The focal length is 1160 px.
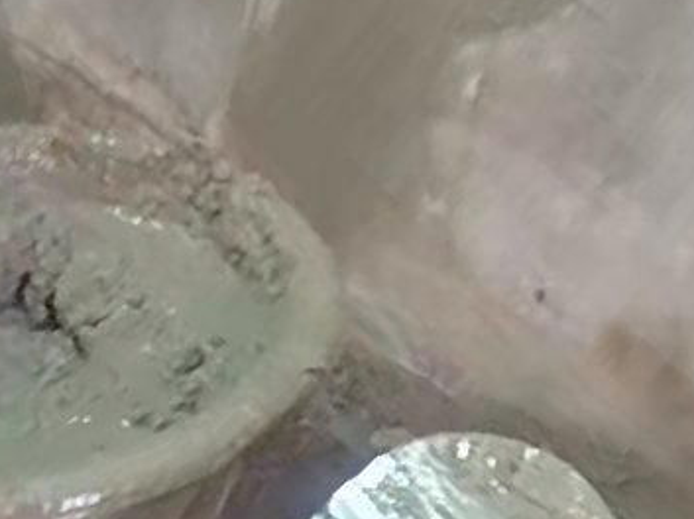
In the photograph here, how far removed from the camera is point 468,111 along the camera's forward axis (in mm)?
573

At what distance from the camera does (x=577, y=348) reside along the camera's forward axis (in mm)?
575

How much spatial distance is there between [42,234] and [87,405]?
9.7cm

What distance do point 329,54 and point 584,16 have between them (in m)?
0.145

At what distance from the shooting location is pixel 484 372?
2.001 ft

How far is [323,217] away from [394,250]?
48 millimetres

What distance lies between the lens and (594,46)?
1.734 ft

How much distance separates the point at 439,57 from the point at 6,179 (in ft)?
0.705

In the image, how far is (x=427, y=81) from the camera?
1.922 ft

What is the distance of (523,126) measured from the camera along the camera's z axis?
56.0 cm

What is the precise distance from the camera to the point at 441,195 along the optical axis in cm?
59.9

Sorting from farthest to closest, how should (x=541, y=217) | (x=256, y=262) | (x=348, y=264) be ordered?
(x=348, y=264) > (x=541, y=217) > (x=256, y=262)

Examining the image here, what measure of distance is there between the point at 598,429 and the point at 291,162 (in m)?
0.218

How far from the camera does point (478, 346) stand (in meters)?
0.610

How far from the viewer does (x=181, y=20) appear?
69.3 cm

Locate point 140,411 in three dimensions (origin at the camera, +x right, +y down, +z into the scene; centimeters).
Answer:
(-8.0, 5.9, 44.4)

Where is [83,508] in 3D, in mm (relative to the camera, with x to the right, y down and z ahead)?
(-83, 78, 355)

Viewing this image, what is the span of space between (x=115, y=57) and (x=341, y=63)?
174 mm

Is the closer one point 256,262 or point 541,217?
point 256,262

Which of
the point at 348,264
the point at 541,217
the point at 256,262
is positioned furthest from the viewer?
the point at 348,264

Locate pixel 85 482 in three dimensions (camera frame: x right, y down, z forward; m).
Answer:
(-0.083, 0.071, 0.361)

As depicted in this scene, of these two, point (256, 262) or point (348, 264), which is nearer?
point (256, 262)
